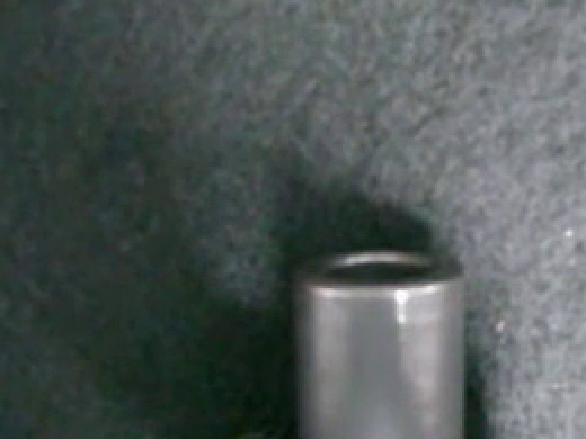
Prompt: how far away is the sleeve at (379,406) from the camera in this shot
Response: 10.6 centimeters

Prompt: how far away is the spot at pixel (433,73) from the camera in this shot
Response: 11.9 centimeters

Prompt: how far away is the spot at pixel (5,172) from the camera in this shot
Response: 12.5 centimeters

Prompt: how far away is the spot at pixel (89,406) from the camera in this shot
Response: 12.7 centimeters

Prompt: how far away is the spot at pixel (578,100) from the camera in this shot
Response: 11.8 centimeters

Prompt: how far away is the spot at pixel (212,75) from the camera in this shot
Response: 12.2 centimeters

